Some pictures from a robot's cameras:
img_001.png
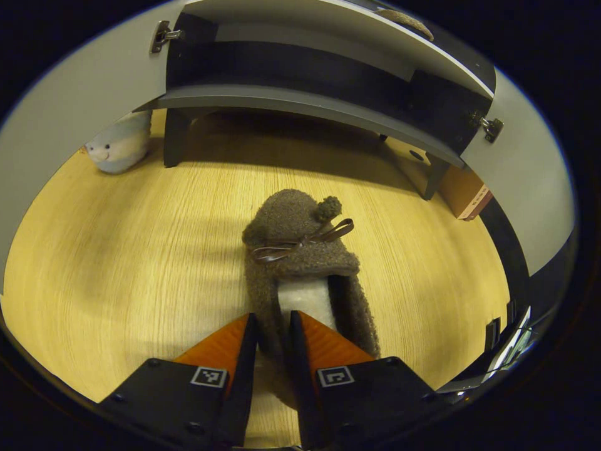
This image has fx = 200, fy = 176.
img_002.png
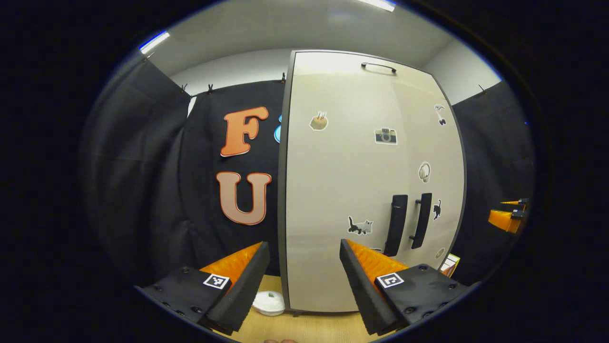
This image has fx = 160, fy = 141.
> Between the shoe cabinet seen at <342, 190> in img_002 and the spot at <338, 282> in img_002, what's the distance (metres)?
0.289 m.
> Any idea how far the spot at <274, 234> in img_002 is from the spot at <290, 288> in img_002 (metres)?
0.532 m.
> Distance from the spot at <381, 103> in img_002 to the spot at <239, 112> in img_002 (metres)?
0.874 m.
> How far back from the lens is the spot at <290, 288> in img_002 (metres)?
0.302 m.
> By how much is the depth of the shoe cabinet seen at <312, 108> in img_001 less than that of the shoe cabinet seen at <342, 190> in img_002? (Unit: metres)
0.122 m.
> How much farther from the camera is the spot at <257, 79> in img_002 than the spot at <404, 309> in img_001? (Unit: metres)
0.717 m.
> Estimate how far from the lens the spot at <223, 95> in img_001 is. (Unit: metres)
0.154 m.
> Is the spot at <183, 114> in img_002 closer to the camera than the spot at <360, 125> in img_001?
No.
